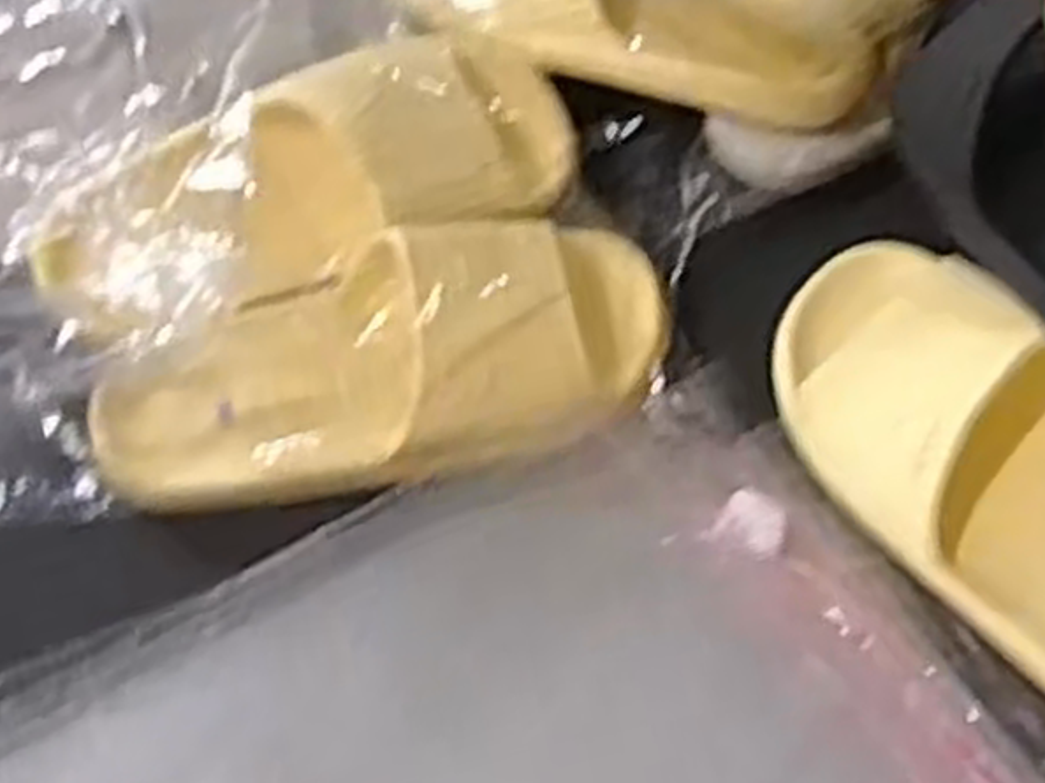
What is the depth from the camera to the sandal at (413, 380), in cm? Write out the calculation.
Edges: (88, 421), (663, 300)
Actual size across the view ≈ 24.5 cm
Apparent size = √((663 − 88)² + (421 − 300)²) = 588 px
Focal length ≈ 1400 px
Distance from the camera = focal length × actual size ÷ apparent size = 1400 × 24.5 ÷ 588 = 58.3 cm
